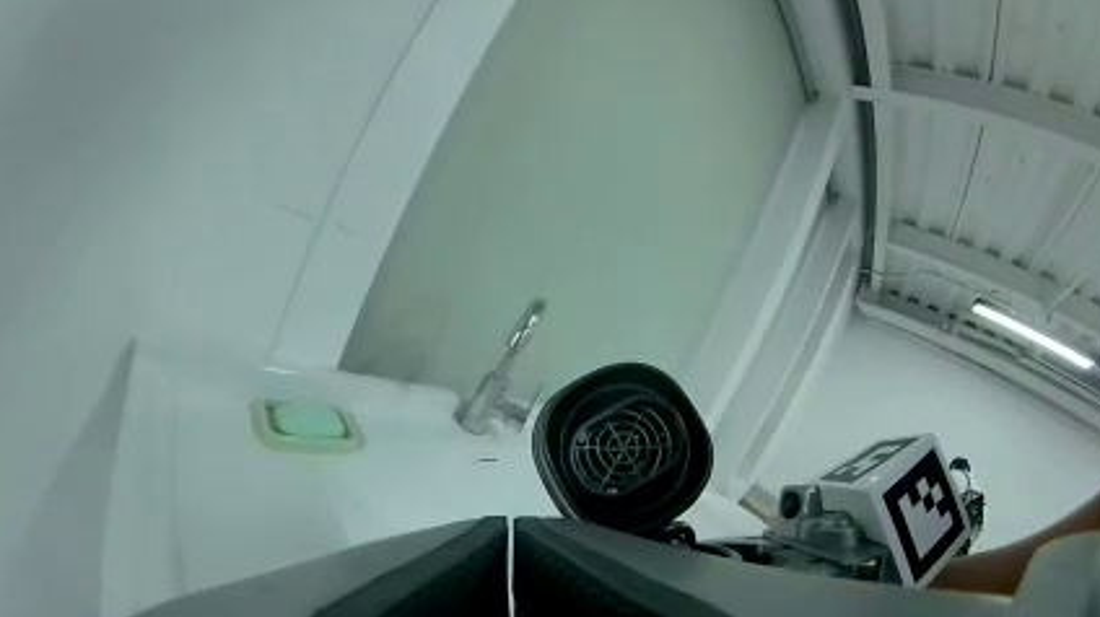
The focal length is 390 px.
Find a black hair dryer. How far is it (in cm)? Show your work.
Location: (621, 444)
Edge pixels: (534, 423), (713, 467)
Size in pixels = sqrt((713 - 534)^2 + (467 - 423)^2) = 184 px
True size ≈ 7.3 cm
Depth = focal length * true size / size in pixels = 390 * 7.3 / 184 = 15.5 cm
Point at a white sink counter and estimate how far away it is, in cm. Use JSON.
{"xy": [221, 467], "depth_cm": 33.8}
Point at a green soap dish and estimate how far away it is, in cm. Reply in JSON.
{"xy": [304, 423], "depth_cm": 43.9}
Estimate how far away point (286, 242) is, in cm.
43.9
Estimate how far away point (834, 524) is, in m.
0.161
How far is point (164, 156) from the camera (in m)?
0.325
